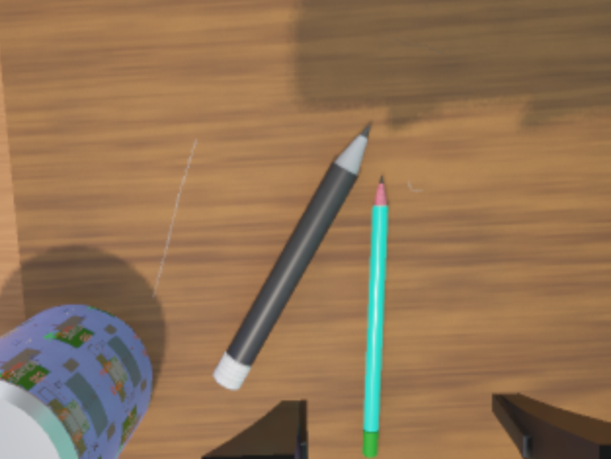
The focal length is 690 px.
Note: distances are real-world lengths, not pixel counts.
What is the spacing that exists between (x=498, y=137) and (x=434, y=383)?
0.403 ft

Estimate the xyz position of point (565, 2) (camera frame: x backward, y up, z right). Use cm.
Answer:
(-31.7, 10.5, 12.0)

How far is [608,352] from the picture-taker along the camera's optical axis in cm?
33.7

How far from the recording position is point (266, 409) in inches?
13.56

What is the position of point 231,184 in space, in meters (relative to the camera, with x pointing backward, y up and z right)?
(-0.331, 0.022, -0.035)

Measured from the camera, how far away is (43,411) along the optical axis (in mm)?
234

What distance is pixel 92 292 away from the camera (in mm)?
338

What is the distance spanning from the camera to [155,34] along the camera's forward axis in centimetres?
32.2

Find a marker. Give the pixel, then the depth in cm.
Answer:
[291,264], 32.0 cm

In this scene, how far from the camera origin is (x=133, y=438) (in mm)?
348

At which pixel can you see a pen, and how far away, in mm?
(375,323), 330 mm

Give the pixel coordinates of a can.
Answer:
(14, 418)

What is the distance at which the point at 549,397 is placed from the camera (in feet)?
1.118

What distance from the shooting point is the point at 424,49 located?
32.1 centimetres
